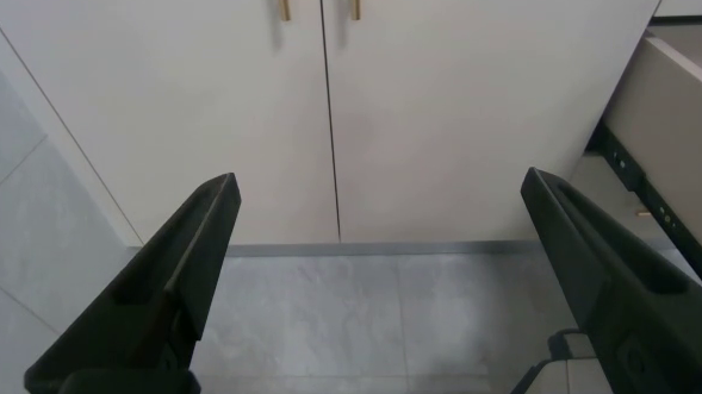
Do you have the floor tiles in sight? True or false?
True.
